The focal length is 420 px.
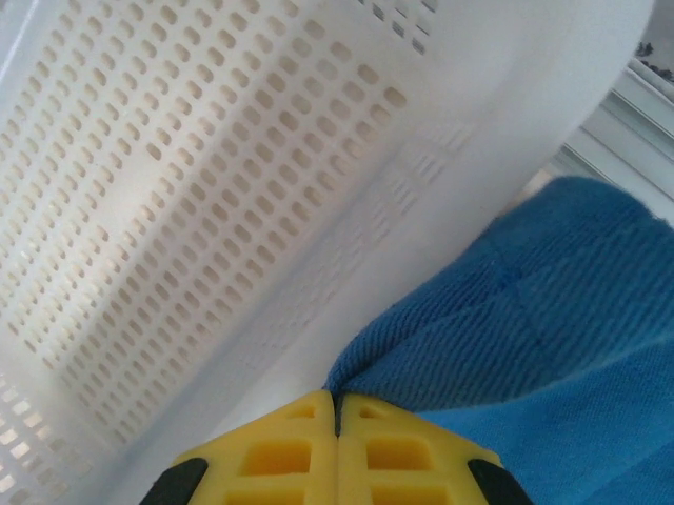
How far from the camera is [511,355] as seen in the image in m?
0.086

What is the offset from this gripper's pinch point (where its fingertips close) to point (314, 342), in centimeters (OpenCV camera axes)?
(-0.6, -1.5, 0.8)

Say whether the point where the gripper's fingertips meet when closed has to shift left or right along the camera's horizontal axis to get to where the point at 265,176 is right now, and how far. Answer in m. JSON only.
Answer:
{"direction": "left", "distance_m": 0.035}

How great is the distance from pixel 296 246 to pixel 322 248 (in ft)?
0.043

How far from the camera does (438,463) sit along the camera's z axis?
0.063 meters

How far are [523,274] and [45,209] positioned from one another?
0.258 meters

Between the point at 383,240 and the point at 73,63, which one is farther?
the point at 73,63

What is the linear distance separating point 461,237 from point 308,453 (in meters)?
0.052

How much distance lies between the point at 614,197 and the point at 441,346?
5.1 centimetres

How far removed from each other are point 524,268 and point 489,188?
0.067ft

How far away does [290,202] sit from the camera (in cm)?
20.0

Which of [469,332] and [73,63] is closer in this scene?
[469,332]

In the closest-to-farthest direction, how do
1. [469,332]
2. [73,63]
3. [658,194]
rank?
[469,332] → [658,194] → [73,63]

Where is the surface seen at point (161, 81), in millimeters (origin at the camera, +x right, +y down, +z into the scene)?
(-88, -88, 206)

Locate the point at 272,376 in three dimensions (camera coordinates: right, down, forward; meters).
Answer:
(-0.017, 0.031, 0.106)

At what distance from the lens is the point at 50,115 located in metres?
0.226

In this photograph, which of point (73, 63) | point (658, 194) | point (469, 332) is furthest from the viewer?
point (73, 63)

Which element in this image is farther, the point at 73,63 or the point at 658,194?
the point at 73,63

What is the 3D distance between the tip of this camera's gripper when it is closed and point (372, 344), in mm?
17

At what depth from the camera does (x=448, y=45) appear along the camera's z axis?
0.569 feet

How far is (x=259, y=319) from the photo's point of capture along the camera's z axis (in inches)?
8.50

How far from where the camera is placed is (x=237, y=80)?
0.646ft

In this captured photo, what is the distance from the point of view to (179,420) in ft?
0.779

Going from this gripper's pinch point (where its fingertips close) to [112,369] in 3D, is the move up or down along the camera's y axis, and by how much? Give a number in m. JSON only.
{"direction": "down", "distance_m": 0.032}

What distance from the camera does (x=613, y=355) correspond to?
0.081 meters

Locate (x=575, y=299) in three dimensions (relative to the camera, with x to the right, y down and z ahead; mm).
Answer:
(49, 9, 85)

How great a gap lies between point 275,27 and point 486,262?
155 millimetres
